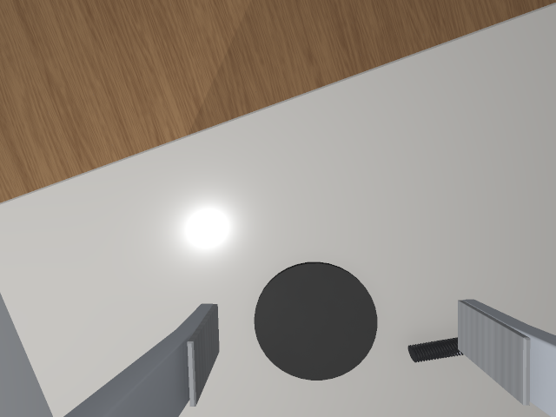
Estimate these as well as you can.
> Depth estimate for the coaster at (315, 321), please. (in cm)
19
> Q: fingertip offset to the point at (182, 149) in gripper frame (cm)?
left by 11, then up by 10, then forward by 8
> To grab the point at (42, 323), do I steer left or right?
left
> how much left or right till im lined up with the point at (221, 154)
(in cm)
left by 7
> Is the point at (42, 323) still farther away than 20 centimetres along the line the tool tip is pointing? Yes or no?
No
